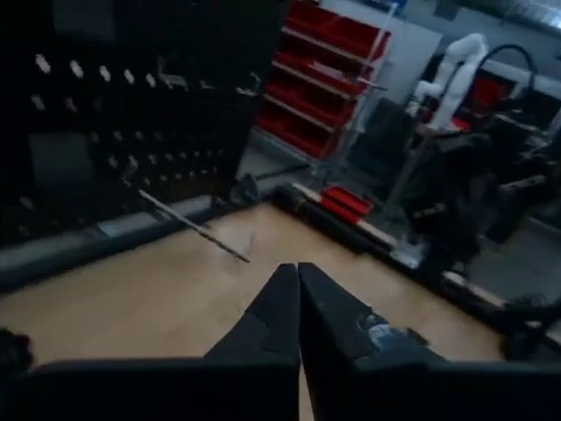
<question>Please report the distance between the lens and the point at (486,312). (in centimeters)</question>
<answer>73.2 centimeters</answer>
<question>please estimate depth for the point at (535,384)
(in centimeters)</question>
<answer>3.6 centimeters</answer>
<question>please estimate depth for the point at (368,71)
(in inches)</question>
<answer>144.0 inches</answer>
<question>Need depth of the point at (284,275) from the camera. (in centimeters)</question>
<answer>9.5 centimeters</answer>
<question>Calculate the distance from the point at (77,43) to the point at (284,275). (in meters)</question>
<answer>0.330 meters</answer>
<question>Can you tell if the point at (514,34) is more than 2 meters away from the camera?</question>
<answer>yes</answer>
